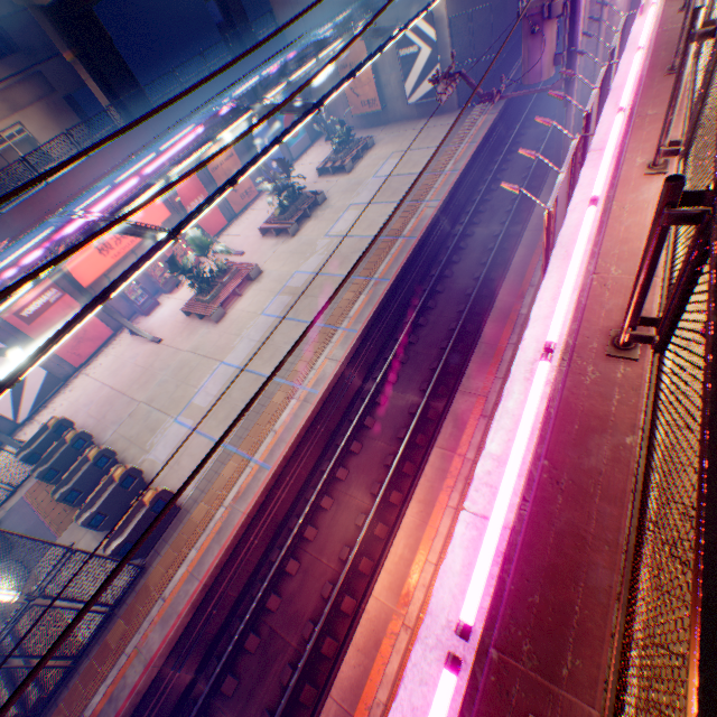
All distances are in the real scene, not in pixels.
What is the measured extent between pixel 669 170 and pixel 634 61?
3968 millimetres

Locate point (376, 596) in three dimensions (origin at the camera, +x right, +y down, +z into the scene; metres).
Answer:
(0.43, 5.60, 8.43)

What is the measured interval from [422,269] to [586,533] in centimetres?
1600

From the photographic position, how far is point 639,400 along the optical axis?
245 cm

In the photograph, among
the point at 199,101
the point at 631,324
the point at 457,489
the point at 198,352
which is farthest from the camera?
the point at 199,101

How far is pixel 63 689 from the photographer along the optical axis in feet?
31.1

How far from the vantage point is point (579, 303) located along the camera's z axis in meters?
4.26

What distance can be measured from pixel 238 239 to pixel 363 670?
22955mm

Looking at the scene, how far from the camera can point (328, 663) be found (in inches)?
352

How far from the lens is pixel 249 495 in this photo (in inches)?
444

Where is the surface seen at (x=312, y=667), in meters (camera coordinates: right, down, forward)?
(-1.17, 7.77, 9.02)

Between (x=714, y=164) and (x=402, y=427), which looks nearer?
(x=714, y=164)

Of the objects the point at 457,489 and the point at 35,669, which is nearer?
the point at 35,669

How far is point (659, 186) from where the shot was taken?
3.65 metres

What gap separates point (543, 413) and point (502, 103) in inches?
1060

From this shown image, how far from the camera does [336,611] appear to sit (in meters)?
9.60

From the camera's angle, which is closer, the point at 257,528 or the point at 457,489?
the point at 457,489

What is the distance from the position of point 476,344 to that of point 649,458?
37.6 feet

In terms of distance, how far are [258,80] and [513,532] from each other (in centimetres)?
2165

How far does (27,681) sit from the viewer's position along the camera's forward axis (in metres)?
1.74

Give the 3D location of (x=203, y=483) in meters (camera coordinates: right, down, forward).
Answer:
(-5.26, 4.24, 12.16)

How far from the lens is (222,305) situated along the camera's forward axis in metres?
18.9

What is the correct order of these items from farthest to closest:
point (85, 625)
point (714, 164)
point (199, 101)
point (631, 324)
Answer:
point (199, 101), point (85, 625), point (631, 324), point (714, 164)
